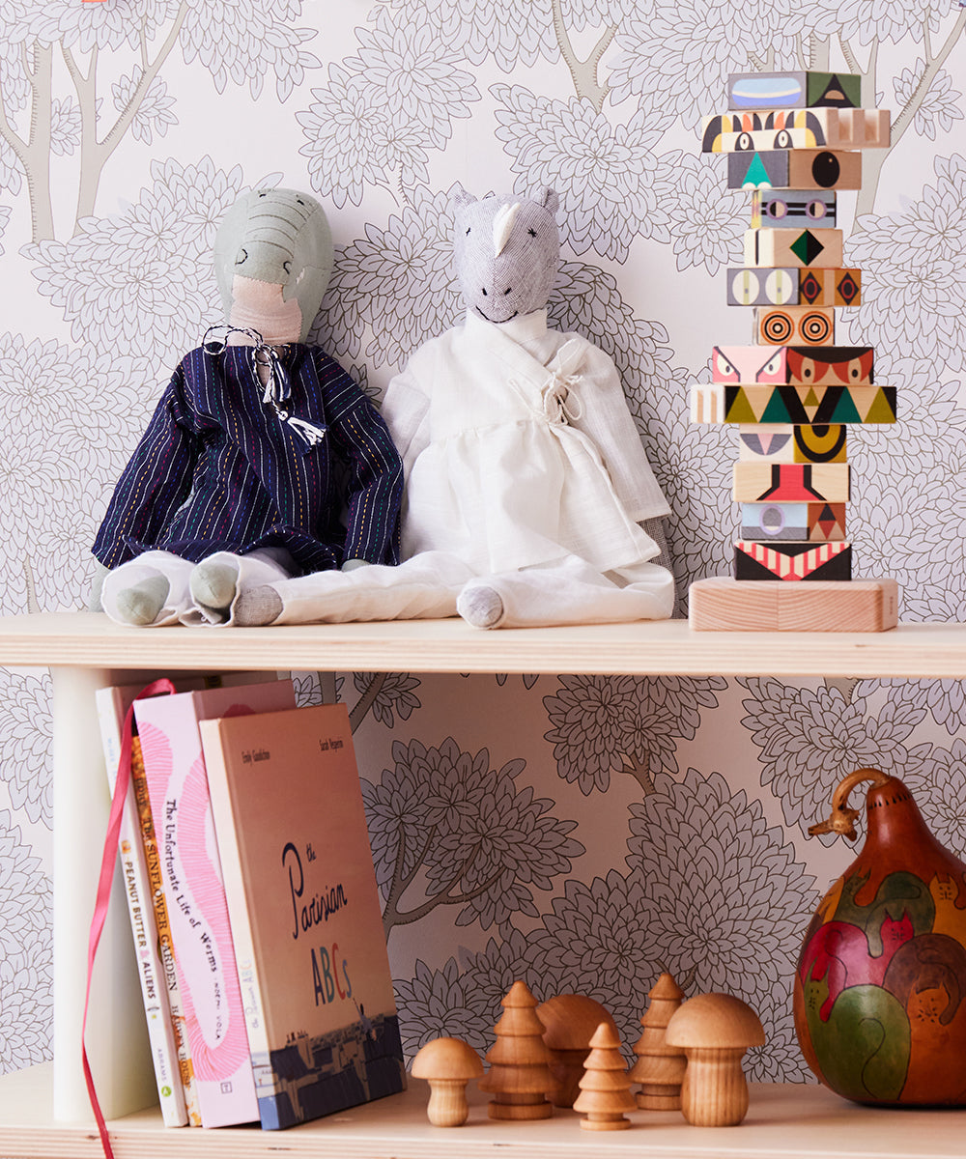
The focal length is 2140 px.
width across the fabric rhino doll @ (504, 460) = 0.17 meters
the book with pink spiral cover @ (201, 889) maximum length = 0.25 meters
object length the white book @ (145, 921) = 0.26 meters
the wooden toy set @ (792, 359) actual length = 0.32 meters
direct distance the fabric rhino doll @ (504, 460)–the book with pink spiral cover @ (201, 889) = 0.34 meters
sensor-to-fabric rhino doll @ (504, 460) distance = 1.38 meters
